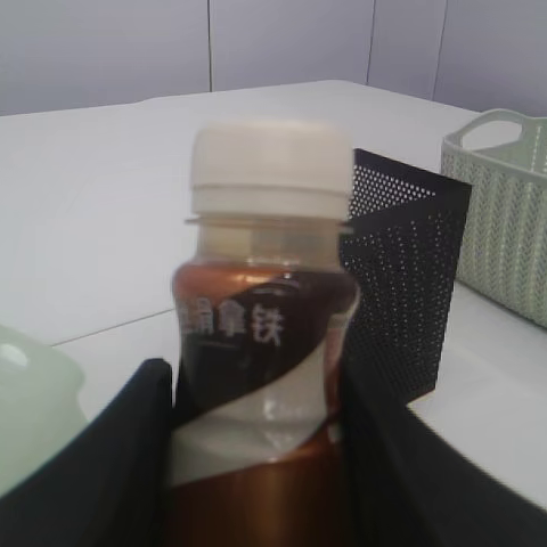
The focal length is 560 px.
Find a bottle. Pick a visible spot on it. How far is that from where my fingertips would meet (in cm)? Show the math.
Where the fingertips would meet: at (255, 402), depth ≈ 12.0 cm
Bottle: at (264, 295), depth ≈ 8.9 cm
Forward = object depth − fingertip depth = 8.9 − 12.0 = -3.1 cm
Right of the fingertips ≈ 0.1 cm
Down from the fingertips ≈ -2.5 cm
Distance = √(forward² + right² + down²) = √((-3.1)² + 0.1² + (-2.5)²) = 4.0 cm
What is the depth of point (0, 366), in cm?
23.2
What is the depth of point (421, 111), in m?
0.81
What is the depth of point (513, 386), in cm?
28.8
